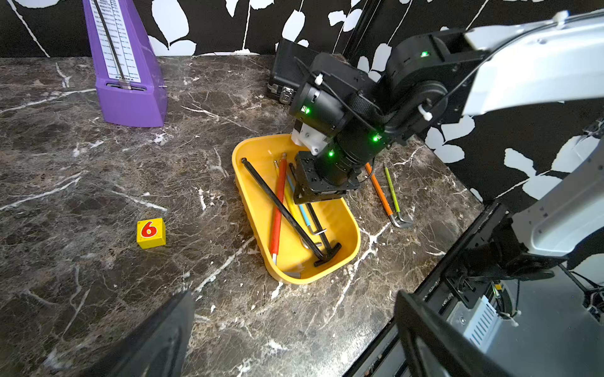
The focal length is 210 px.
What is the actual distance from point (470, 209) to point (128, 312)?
2.456 ft

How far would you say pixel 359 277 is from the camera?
1.217 feet

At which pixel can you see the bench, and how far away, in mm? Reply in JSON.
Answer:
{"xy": [97, 179], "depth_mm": 326}

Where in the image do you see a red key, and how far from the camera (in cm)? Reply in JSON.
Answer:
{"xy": [276, 235], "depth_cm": 34.6}

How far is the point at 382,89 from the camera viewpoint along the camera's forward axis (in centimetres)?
20.4

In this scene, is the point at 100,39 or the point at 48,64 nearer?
the point at 100,39

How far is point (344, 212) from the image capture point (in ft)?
1.163

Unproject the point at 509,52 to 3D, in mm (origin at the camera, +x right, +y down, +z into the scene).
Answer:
(169, -97, 168)

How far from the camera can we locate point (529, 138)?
0.517 m

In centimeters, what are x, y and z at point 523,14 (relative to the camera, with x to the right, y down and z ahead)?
(49.0, -34.0, 45.6)

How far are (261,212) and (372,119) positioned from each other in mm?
239

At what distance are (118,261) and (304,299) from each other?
0.261 meters

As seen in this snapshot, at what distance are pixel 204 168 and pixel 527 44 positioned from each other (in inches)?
16.67

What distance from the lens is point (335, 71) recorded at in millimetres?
211

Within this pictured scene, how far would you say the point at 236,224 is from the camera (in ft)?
1.158

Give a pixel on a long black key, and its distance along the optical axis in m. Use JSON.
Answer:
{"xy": [261, 181], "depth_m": 0.361}

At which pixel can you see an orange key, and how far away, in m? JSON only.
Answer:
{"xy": [379, 193], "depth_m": 0.484}

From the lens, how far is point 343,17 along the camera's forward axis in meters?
0.716

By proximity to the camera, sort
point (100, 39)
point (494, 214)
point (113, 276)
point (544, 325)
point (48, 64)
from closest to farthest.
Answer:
point (113, 276)
point (100, 39)
point (48, 64)
point (544, 325)
point (494, 214)

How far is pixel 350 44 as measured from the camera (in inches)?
31.62

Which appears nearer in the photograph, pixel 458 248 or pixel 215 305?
pixel 215 305
